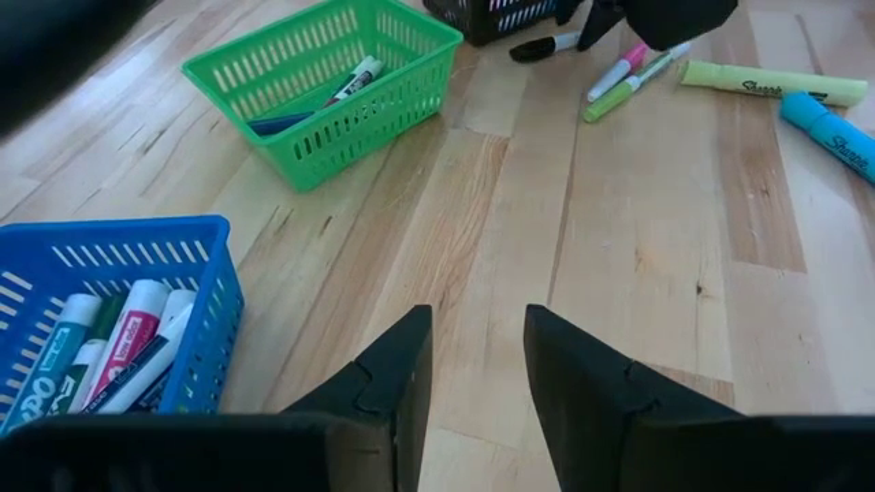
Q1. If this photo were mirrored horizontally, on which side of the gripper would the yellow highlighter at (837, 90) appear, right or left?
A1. Left.

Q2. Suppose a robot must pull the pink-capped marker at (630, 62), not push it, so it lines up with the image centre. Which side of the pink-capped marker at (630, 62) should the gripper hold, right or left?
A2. Left.

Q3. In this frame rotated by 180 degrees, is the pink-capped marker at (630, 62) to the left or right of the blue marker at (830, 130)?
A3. Right.

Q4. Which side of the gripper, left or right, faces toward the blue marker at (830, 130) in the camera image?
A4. Right.

